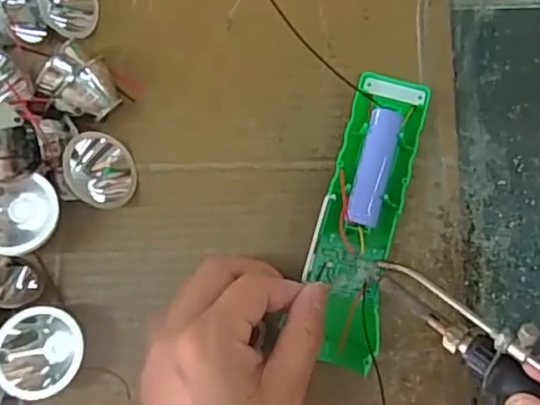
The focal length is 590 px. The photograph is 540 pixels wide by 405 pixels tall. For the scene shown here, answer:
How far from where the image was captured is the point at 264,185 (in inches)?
14.15

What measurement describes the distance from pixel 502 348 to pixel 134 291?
0.685 ft

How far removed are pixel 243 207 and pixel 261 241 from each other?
0.077ft

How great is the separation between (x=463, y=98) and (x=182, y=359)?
21.5 centimetres

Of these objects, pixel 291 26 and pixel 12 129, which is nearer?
pixel 12 129

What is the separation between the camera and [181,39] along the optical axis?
0.37 m

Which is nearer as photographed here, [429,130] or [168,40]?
[429,130]

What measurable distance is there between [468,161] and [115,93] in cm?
21.1

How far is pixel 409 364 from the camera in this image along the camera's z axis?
32.8 cm

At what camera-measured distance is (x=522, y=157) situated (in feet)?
1.09

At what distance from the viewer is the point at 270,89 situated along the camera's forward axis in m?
0.36

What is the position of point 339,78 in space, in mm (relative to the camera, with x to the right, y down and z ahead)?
(43, -76, 351)

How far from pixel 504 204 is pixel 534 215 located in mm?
19

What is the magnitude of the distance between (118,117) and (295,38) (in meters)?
0.12

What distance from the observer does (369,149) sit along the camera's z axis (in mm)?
319

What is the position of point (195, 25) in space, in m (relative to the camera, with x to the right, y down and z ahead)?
(-0.044, -0.110, 0.367)

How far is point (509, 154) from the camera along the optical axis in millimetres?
335

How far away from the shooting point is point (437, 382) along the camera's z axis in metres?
0.32

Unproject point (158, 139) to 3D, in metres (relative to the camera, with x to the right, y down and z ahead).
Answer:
(-0.064, -0.039, 0.366)

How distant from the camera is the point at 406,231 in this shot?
0.34 meters

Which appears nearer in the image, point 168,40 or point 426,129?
point 426,129
